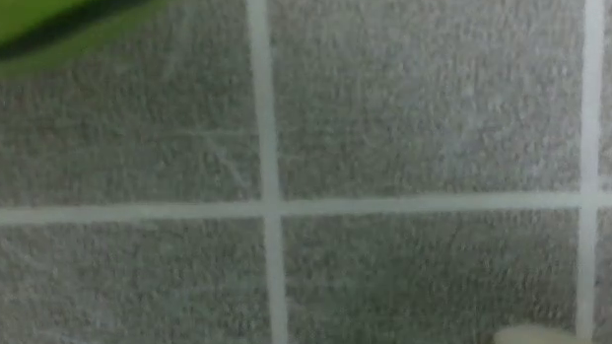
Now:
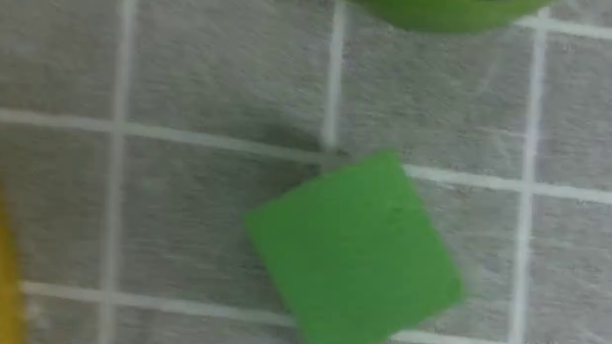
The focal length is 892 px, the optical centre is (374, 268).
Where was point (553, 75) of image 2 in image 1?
[282, 23]
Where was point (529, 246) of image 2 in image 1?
[294, 293]
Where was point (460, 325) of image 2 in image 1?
out of view
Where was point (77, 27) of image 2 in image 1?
out of view
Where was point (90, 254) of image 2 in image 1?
out of view
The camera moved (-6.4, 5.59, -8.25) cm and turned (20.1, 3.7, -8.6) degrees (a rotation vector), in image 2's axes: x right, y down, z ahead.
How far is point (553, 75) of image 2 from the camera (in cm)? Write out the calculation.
In image 1: (282, 23)
Lens distortion: small
Corrected for the turn = (282, 23) rotated by (-20.1, -3.7, 8.6) degrees = (241, 325)
Disparity in x = 241 - 553 = -312 px
Pixels from centre = 241 - 374 = -133 px
Depth = (focal length * move right - pixels from centre * move ahead) / disparity = (892 * (-6.4) - (-133) * (-8.25)) / (-312) = (-5708.8 - 1097.25) / (-312) = -6806.05 / (-312) = 21.8 cm
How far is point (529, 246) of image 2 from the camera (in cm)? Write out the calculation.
In image 1: (294, 293)
Lens distortion: small
Corrected for the turn = (294, 293) rotated by (-20.1, -3.7, 8.6) degrees = (199, 605)
Disparity in y = 605 - 246 = 359 px
Pixels from centre = 605 - 268 = 337 px
Depth = (focal length * move down - pixels from centre * move ahead) / disparity = (892 * 5.59 - 337 * (-8.25)) / 359 = (4986.28 - (-2780.25)) / 359 = 7766.53 / 359 = 21.6 cm
